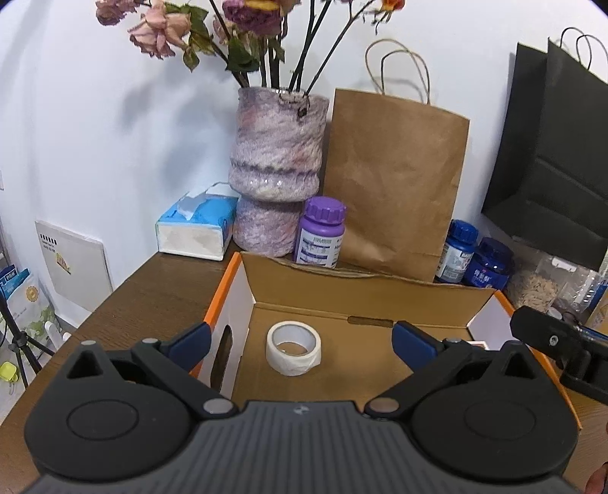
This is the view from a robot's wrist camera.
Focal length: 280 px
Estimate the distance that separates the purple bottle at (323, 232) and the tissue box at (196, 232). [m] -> 0.176
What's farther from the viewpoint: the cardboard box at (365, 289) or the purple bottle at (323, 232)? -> purple bottle
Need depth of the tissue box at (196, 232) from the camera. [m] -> 0.376
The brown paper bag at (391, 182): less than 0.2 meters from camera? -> No
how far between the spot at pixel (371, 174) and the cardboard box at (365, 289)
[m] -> 0.172
